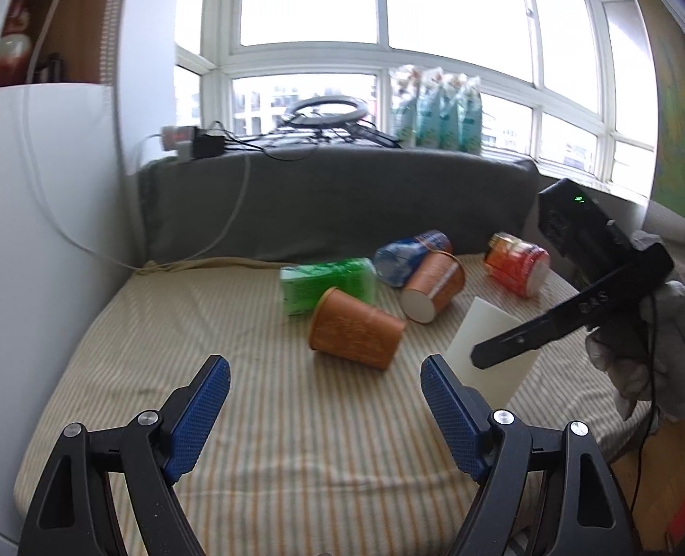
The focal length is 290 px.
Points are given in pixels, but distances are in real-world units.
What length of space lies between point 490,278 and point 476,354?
340mm

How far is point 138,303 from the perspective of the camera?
0.37m

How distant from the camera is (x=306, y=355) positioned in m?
0.31

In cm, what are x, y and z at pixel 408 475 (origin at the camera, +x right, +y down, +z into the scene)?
(5.4, 15.3, 18.5)

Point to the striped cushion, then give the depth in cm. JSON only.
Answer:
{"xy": [236, 414], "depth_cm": 23.3}

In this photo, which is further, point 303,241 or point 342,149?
point 303,241

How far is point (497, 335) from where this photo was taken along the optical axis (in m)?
0.18

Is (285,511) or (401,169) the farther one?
(401,169)

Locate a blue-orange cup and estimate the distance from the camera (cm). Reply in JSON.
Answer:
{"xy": [411, 254], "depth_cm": 41.1}

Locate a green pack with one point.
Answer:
(328, 283)

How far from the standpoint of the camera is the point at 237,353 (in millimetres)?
307

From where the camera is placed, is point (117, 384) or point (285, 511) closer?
point (285, 511)

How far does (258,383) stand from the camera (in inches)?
10.68

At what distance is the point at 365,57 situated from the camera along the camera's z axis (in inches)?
38.74

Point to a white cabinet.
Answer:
[23,249]

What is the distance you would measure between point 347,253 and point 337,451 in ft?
1.28

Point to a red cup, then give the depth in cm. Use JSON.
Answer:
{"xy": [518, 261], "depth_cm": 38.8}

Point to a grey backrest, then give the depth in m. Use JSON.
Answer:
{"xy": [331, 202], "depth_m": 0.504}

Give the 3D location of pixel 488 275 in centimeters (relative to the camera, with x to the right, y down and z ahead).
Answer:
(26.0, -0.5, 47.1)

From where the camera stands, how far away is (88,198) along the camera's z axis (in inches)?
13.38

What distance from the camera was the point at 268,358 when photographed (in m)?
0.30

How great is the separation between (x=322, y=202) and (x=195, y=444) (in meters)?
0.47

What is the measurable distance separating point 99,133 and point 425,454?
2.180 feet
